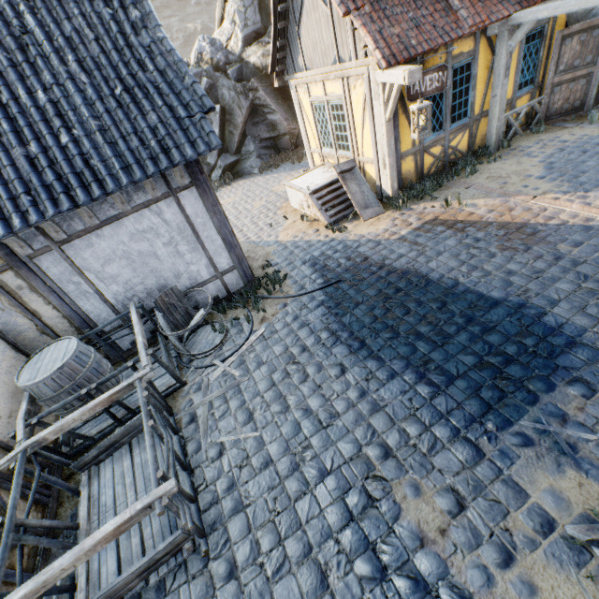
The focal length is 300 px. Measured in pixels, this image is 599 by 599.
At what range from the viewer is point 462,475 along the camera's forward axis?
10.1ft

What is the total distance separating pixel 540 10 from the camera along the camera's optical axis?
6055mm

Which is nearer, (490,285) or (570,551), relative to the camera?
(570,551)

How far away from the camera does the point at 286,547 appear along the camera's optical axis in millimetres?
3037

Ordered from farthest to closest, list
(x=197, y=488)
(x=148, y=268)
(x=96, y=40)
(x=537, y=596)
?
(x=148, y=268)
(x=96, y=40)
(x=197, y=488)
(x=537, y=596)

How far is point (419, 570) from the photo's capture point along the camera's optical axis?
265 cm

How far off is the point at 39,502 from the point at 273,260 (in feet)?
18.7

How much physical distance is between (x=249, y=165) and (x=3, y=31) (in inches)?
400

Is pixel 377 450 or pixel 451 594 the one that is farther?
pixel 377 450

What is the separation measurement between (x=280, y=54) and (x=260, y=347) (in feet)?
27.4

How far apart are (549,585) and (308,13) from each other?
10.2 m

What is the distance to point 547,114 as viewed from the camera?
858 cm

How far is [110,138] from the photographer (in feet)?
13.2

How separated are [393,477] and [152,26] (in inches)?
264

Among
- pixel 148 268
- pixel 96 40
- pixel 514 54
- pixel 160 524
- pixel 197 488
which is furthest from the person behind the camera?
pixel 514 54

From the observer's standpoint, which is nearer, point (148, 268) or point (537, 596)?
point (537, 596)

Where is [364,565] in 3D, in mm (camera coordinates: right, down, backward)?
(603, 2469, -2777)

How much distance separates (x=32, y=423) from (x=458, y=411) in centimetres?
537

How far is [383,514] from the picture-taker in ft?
9.92

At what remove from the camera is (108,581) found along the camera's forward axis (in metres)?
3.14

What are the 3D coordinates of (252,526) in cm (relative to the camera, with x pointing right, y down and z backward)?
(-52, 247, -326)

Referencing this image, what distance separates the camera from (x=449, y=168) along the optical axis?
795cm

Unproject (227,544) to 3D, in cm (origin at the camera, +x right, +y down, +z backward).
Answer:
(-77, 262, -320)
